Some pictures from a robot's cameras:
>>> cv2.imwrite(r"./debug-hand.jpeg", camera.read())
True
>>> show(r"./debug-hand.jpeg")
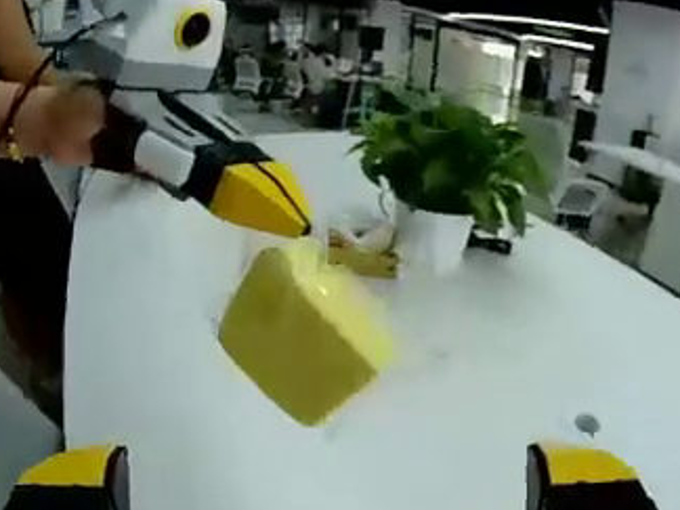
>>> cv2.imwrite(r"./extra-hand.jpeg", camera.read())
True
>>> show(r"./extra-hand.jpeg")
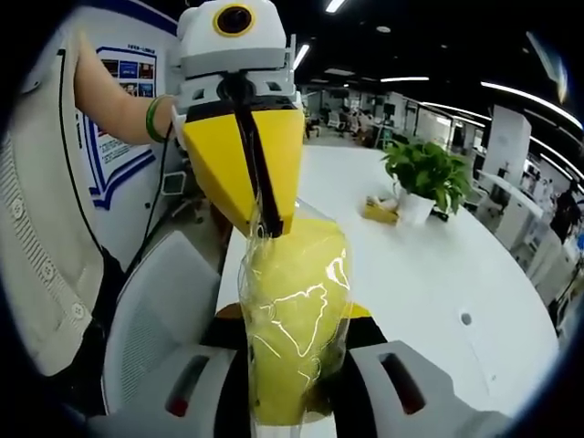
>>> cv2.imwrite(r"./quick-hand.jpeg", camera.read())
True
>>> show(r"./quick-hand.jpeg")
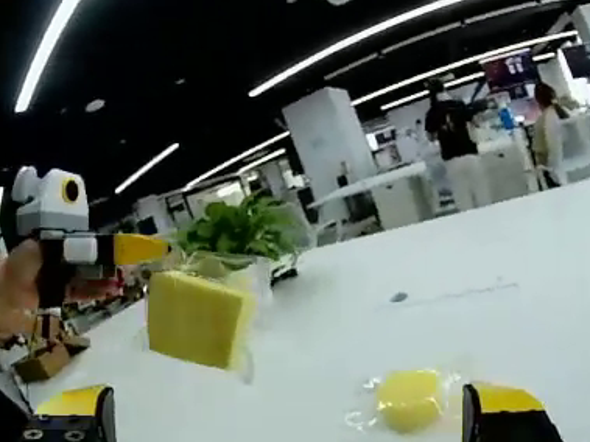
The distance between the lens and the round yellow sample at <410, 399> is 303 mm.
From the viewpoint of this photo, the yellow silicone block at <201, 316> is 252 mm away.
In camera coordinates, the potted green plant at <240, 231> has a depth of 876 mm.
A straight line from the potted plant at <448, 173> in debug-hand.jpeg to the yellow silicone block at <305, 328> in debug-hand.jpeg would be 541 mm long.
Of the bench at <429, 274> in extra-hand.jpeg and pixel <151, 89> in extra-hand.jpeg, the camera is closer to the bench at <429, 274> in extra-hand.jpeg.
